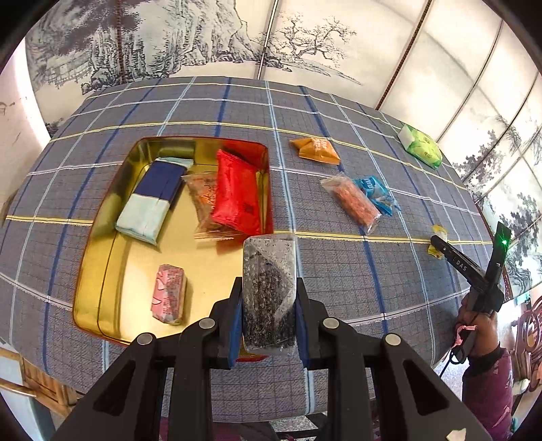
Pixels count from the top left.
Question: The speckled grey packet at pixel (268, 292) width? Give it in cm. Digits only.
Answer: 2.6

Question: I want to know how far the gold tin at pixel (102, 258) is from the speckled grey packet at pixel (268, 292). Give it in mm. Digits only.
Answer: 189

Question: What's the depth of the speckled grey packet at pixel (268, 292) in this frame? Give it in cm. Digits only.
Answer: 9.7

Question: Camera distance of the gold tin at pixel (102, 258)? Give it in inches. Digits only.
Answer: 6.5

